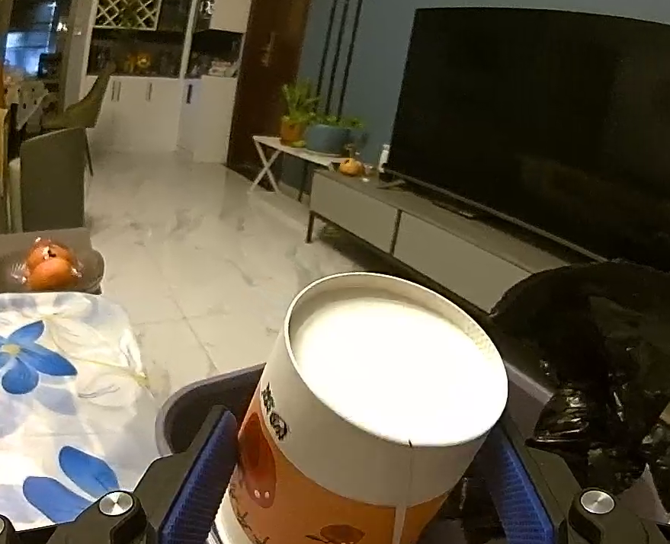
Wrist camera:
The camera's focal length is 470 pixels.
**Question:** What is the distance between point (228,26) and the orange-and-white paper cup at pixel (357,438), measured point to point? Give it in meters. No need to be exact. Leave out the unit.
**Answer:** 4.6

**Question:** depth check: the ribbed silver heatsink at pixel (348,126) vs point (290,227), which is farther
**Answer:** not in this picture

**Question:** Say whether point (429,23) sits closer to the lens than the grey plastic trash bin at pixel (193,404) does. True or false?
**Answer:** false

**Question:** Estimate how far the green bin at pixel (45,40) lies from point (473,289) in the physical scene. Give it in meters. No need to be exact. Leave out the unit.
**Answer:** no green bin in this image

